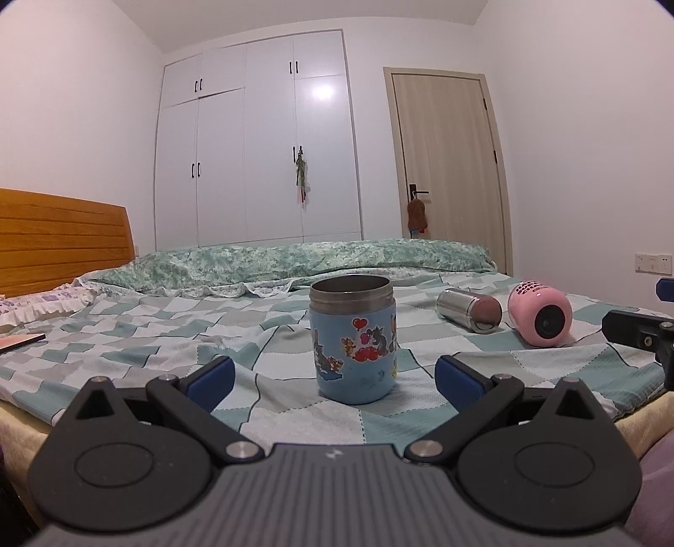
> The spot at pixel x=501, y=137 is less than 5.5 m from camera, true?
yes
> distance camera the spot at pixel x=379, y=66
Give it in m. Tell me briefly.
Looks like 2.19 m.
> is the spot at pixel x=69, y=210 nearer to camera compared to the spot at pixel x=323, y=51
yes
